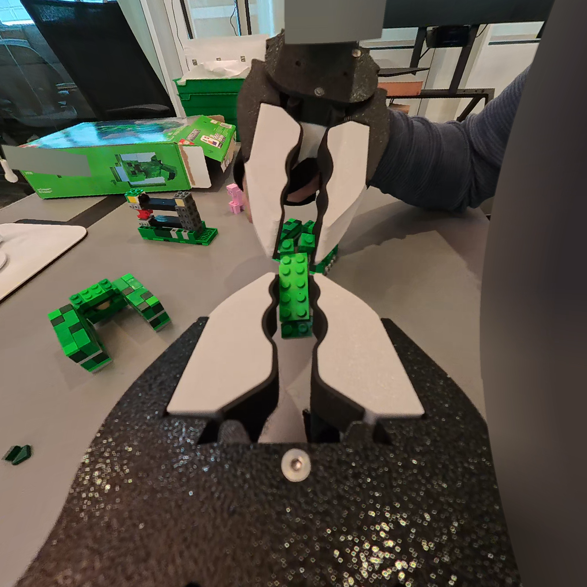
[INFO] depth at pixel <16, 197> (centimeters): 212.2
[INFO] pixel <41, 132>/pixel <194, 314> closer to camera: pixel <194, 314>
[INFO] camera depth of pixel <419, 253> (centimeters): 29.5
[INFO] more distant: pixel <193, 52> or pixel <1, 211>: pixel <193, 52>
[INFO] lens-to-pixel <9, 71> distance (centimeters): 233.4
